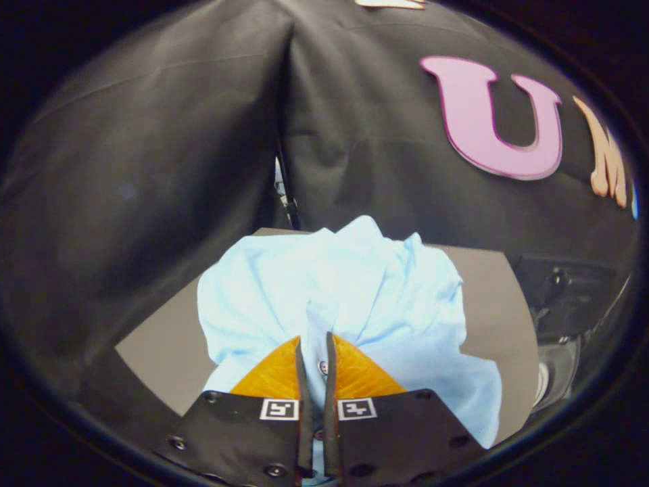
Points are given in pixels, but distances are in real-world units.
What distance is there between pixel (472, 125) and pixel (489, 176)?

Looks like 12.1 cm.

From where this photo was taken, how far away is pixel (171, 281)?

The depth is 28.1 cm.

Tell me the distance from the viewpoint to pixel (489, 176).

Pixel (489, 176) sits about 33.1 cm away.

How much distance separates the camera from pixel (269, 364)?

Around 9.8 cm.

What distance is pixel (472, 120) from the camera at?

27.9 cm or so.

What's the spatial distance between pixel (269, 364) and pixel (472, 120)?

That's roughly 49.6 cm.

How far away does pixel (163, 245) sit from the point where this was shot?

Its depth is about 26.4 cm.

